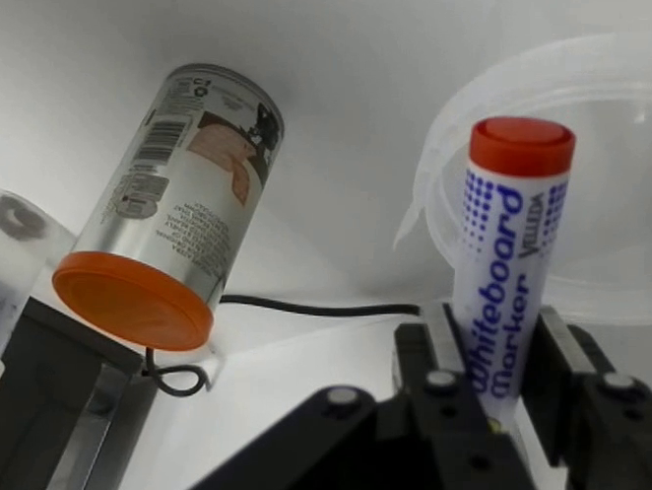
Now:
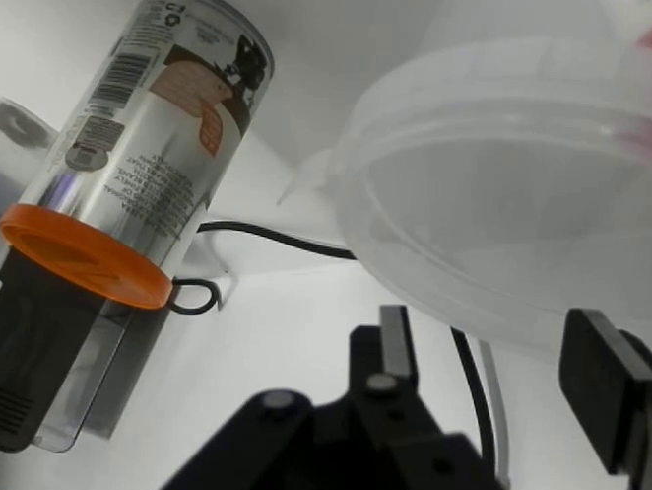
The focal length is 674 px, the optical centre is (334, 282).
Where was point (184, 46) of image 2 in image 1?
[214, 112]
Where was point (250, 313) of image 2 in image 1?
[240, 388]
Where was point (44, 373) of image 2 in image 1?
[31, 471]
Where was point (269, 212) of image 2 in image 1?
[269, 282]
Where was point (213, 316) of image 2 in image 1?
[201, 398]
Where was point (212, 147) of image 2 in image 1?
[242, 197]
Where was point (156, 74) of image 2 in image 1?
[191, 136]
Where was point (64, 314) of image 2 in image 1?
[50, 409]
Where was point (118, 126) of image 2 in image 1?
[163, 180]
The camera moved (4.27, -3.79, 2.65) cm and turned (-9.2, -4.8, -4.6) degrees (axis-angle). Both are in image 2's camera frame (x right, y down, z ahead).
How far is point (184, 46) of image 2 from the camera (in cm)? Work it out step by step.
Match in image 1: (214, 112)
Lens distortion: small
Corrected for the turn = (214, 112) rotated by (9.2, 4.8, 4.6) degrees = (286, -14)
Parallax in x = 286 - 184 = 102 px
Pixels from centre = 286 - 334 = -48 px
Depth = (focal length * move right - pixels from centre * move ahead) / parallax = (674 * 4.27 - (-48) * 2.65) / 102 = (2877.98 - (-127.2)) / 102 = 3005.18 / 102 = 29.5 cm
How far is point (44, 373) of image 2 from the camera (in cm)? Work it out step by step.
Match in image 1: (31, 471)
Lens distortion: small
Corrected for the turn = (31, 471) rotated by (9.2, 4.8, 4.6) degrees = (95, 333)
Parallax in x = 95 - 44 = 51 px
Pixels from centre = 95 - 334 = -239 px
Depth = (focal length * move right - pixels from centre * move ahead) / parallax = (674 * 4.27 - (-239) * 2.65) / 51 = (2877.98 - (-633.35)) / 51 = 3511.33 / 51 = 68.8 cm
